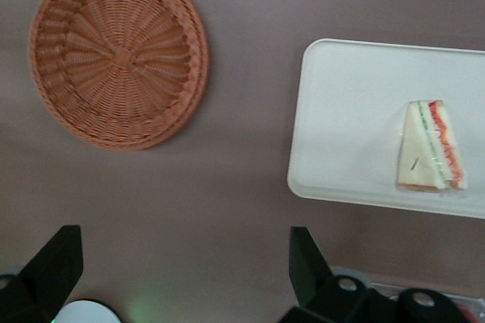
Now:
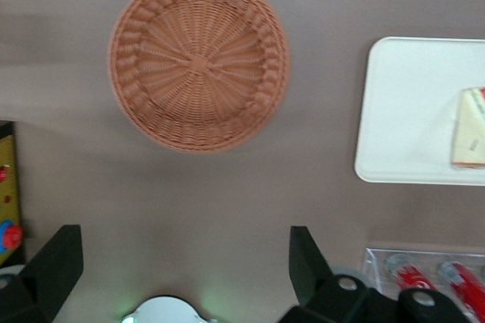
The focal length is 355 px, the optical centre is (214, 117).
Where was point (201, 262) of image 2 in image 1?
[127, 268]
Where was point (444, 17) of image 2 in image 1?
[387, 21]
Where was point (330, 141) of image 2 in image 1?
[262, 150]
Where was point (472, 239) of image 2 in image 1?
[422, 273]
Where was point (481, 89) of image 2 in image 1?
[430, 103]
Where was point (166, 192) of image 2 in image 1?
[92, 190]
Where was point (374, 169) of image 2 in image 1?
[309, 183]
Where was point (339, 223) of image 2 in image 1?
[272, 240]
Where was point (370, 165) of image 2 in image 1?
[305, 179]
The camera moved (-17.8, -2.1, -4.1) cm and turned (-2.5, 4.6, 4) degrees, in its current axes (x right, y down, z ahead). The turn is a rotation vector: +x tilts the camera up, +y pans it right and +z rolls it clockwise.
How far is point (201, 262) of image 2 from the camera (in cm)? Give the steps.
In image 1: (127, 268)
Lens distortion: small
Corrected for the turn = (127, 268) rotated by (2.5, -4.6, -4) degrees = (108, 260)
Disparity in x = 108 - 201 = -93 px
Pixels from centre = 108 - 214 = -106 px
Depth = (focal length · move right - pixels from centre · move ahead) / disparity = (355 · (-17.8) - (-106) · (-4.1)) / (-93) = (-6319 - 434.6) / (-93) = -6753.6 / (-93) = 72.6 cm
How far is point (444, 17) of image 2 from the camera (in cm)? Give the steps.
In image 1: (387, 21)
Lens distortion: small
Corrected for the turn = (387, 21) rotated by (2.5, -4.6, -4) degrees = (348, -3)
Disparity in x = 348 - 444 = -96 px
Pixels from centre = 348 - 214 = 134 px
Depth = (focal length · move right - pixels from centre · move ahead) / disparity = (355 · (-17.8) - 134 · (-4.1)) / (-96) = (-6319 - (-549.4)) / (-96) = -5769.6 / (-96) = 60.1 cm
